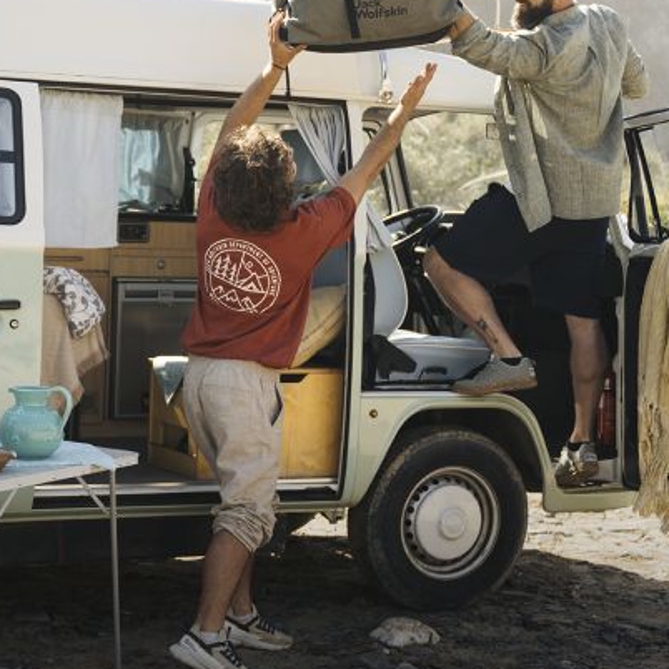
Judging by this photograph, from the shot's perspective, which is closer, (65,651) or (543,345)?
(65,651)

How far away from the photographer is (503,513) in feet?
24.7

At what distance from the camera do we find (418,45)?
6.89 metres

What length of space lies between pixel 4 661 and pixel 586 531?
3.99 metres

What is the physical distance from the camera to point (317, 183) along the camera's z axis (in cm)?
786

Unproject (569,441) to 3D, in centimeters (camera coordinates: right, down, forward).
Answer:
(101, 46, 766)

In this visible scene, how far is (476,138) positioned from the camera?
17750mm

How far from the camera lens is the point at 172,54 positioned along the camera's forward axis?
6.79 meters

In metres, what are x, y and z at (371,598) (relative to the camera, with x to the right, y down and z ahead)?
(0.16, 1.13, 7.69)

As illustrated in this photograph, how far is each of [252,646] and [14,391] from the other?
1.62 metres

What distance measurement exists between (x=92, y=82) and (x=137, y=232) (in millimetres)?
1708

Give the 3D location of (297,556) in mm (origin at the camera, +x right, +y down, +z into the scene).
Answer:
(-182, 1079, 8719)

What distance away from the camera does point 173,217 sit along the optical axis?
8417 mm

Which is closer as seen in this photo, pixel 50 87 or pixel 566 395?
pixel 50 87

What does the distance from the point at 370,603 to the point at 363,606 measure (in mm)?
52

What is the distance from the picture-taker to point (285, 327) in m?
6.57

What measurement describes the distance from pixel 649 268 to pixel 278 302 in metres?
1.81

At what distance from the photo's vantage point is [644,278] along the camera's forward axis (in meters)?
7.51

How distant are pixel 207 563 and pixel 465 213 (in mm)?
2162

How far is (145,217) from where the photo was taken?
27.4 feet
